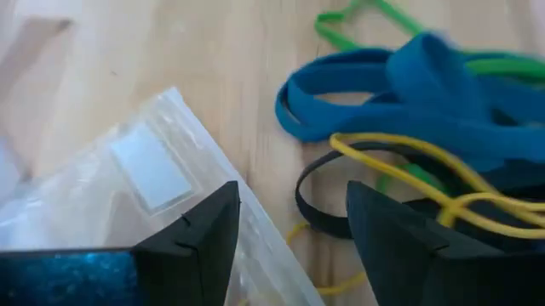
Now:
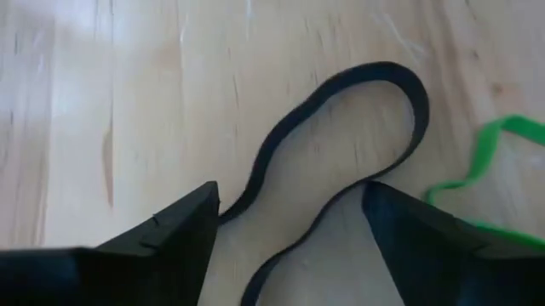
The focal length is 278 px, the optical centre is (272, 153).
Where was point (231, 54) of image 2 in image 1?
out of view
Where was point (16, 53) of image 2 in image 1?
out of view
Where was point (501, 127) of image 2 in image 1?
[361, 0]
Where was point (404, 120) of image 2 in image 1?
out of view
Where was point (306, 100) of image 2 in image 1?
out of view
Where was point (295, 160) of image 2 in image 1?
out of view
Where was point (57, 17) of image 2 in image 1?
out of view
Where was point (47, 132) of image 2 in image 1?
out of view
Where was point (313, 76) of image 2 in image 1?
out of view
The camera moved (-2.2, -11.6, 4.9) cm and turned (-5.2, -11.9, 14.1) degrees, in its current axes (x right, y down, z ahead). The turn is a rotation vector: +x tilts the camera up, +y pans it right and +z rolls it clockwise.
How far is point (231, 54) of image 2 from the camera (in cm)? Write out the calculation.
Same point in image 1: out of view, so can't triangulate
Depth by eye ~ 13.6 cm
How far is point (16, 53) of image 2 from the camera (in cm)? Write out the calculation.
Same point in image 1: out of view, so can't triangulate
Depth by eye ~ 17.9 cm
